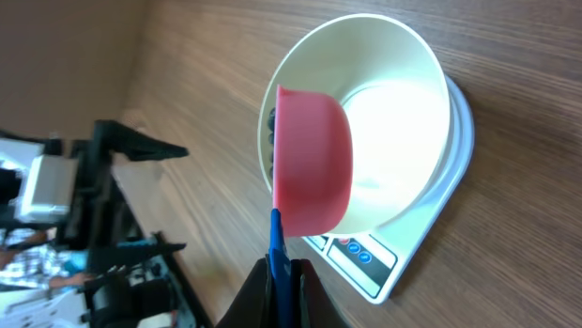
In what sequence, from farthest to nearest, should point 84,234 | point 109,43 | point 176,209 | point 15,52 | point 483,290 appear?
point 109,43, point 15,52, point 176,209, point 84,234, point 483,290

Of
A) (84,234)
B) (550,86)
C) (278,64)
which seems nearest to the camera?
(550,86)

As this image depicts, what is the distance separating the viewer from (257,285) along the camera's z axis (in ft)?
0.241

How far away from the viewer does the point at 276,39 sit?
0.433m

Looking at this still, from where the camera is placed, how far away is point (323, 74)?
289 millimetres

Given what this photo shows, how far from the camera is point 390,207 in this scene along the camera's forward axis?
0.251m

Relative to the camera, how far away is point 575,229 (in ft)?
0.701

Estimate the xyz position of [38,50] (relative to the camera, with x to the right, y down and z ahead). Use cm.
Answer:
(-59.0, -26.5, 69.1)

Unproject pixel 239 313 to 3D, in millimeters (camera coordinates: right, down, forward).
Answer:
(-10, 30, 62)

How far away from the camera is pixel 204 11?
0.578 m

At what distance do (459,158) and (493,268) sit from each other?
0.303 feet

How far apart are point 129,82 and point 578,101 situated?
92.6 centimetres

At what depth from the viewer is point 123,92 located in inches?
33.31

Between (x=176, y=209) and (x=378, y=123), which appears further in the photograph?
(x=176, y=209)

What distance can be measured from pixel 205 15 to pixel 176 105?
0.189 metres

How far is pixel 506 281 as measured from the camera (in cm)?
23.9

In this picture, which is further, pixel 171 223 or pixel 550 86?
pixel 171 223

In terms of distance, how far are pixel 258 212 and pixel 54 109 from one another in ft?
2.262

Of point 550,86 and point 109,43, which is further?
point 109,43

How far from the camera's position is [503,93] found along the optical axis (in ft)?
0.805

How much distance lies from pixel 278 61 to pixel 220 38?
170 millimetres

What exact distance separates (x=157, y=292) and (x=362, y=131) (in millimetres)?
462

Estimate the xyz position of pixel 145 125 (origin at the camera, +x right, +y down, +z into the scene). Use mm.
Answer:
(-359, -96, 745)
